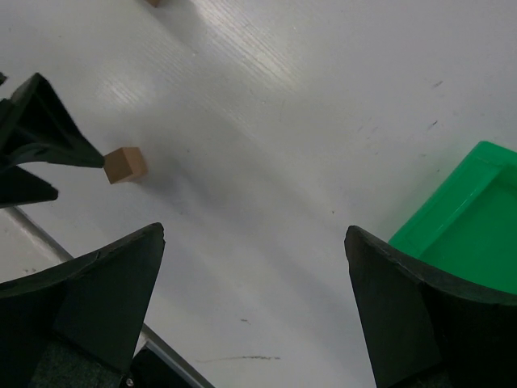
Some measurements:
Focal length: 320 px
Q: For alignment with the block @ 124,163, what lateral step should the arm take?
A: Best guess: 13.7cm left.
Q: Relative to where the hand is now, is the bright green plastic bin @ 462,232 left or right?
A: Right, I think.
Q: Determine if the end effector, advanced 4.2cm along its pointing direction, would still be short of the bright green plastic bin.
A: Yes
